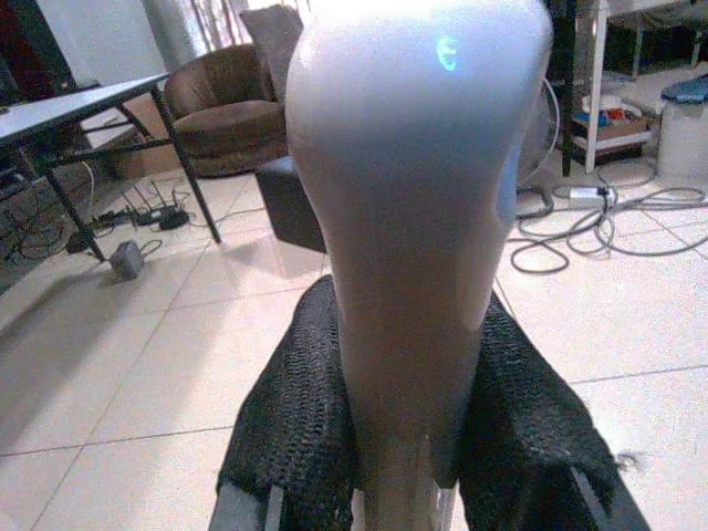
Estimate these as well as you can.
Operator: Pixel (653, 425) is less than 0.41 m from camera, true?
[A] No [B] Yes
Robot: A
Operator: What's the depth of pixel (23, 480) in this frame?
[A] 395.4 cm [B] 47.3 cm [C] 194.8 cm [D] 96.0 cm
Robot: D
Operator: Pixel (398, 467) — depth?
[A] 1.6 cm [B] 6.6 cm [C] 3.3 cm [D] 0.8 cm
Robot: B
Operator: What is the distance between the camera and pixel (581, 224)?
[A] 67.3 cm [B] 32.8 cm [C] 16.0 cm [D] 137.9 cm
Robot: D
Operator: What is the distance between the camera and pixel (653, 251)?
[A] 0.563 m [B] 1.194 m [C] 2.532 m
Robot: B
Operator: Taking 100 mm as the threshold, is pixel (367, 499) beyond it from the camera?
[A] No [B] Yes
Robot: A
